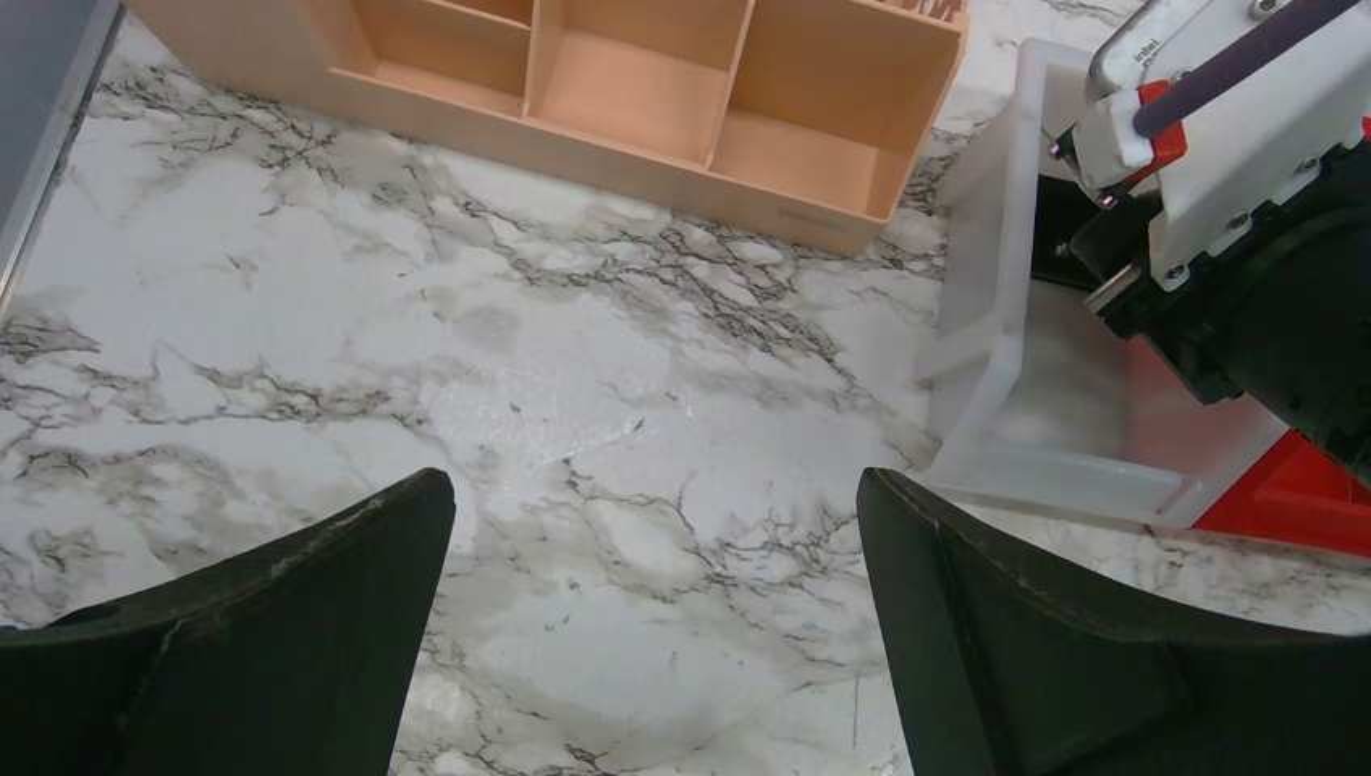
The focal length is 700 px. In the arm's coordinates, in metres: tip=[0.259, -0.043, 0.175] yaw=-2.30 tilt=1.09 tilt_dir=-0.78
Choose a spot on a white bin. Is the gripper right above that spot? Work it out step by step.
White bin: pixel (1069, 421)
Where the gripper would land: (634, 517)
Error right in the image ~ 0.209 m
Error up in the image ~ 0.046 m
Image right, in the arm's axes = (cos(yaw), sin(yaw)) = (cos(-2.30), sin(-2.30)) = (-0.666, -0.746)
Image up, in the arm's axes = (-sin(yaw), cos(yaw)) = (0.746, -0.666)
Move = error right * image right + error up * image up = 0.209 * (-0.666, -0.746) + 0.046 * (0.746, -0.666) = (-0.105, -0.187) m
Goal = tip + move = (0.259, -0.043) + (-0.105, -0.187) = (0.154, -0.230) m
Length of the move = sqrt((-0.105)**2 + (-0.187)**2) = 0.214 m
Lined up (within 0.02 m)? 0.214 >= 0.02, so no
